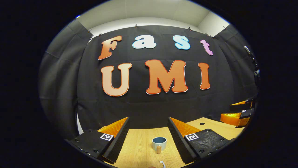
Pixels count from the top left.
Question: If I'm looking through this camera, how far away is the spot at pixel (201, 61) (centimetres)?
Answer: 56.5

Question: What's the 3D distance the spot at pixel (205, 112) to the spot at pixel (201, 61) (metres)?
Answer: 0.600

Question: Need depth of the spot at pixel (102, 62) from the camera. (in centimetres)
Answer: 54.4

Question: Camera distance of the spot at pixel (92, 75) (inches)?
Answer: 21.3

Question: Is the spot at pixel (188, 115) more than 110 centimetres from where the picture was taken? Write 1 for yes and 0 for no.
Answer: 0

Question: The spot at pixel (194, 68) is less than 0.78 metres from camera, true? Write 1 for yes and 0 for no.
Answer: 1

